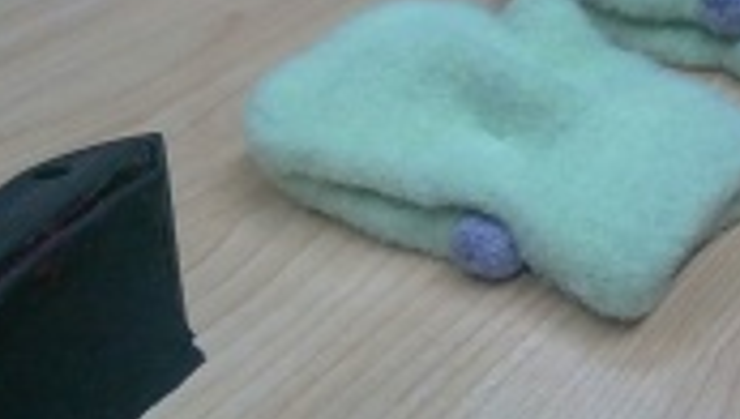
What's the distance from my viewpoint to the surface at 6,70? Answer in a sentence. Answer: It's 12.2 inches away.
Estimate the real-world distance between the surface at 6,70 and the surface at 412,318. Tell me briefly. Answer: Somewhere around 7.2 inches.
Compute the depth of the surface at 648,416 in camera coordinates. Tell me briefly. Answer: Roughly 6.1 inches.
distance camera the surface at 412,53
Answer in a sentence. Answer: That's 8.6 inches.
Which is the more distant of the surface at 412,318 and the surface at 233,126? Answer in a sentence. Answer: The surface at 233,126 is the more distant one.
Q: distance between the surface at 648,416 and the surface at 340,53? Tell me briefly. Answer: ~4.4 inches
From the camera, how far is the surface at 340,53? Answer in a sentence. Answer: It's roughly 8.8 inches from the lens.
